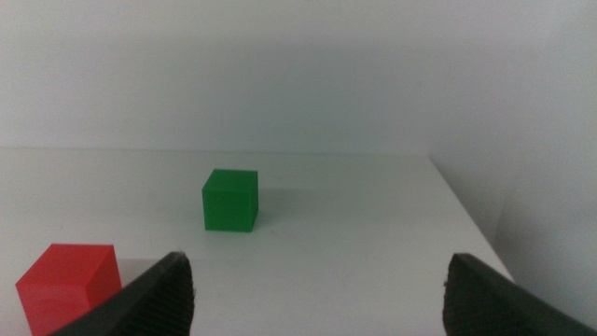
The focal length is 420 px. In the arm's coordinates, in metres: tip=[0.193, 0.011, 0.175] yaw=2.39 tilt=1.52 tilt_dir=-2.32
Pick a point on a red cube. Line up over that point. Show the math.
Red cube: pixel (68, 286)
Going straight down, the gripper lands: below the picture
Gap right in the picture ~ -0.170 m
Gap up in the picture ~ 0.157 m
Picture right, in the arm's axes = (cos(yaw), sin(yaw)) = (cos(2.39), sin(2.39)) = (-0.731, 0.683)
Picture up, in the arm's axes = (-sin(yaw), cos(yaw)) = (-0.683, -0.731)
Move = gap right * picture right + gap up * picture up = -0.170 * (-0.731, 0.683) + 0.157 * (-0.683, -0.731) = (0.017, -0.231) m
New position = tip + move = (0.193, 0.011) + (0.017, -0.231) = (0.210, -0.220) m
Length of the move = sqrt(0.017**2 + (-0.231)**2) = 0.232 m
Lined up before the move (within 0.02 m)? 0.232 >= 0.02, so no
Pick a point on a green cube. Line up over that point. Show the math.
Green cube: pixel (229, 200)
Going straight down, the gripper lands: below the picture
Gap right in the picture ~ -0.074 m
Gap up in the picture ~ 0.307 m
Picture right, in the arm's axes = (cos(yaw), sin(yaw)) = (cos(2.39), sin(2.39)) = (-0.731, 0.683)
Picture up, in the arm's axes = (-sin(yaw), cos(yaw)) = (-0.683, -0.731)
Move = gap right * picture right + gap up * picture up = -0.074 * (-0.731, 0.683) + 0.307 * (-0.683, -0.731) = (-0.156, -0.275) m
New position = tip + move = (0.193, 0.011) + (-0.156, -0.275) = (0.037, -0.264) m
Length of the move = sqrt((-0.156)**2 + (-0.275)**2) = 0.316 m
Lined up before the move (within 0.02 m)? 0.316 >= 0.02, so no
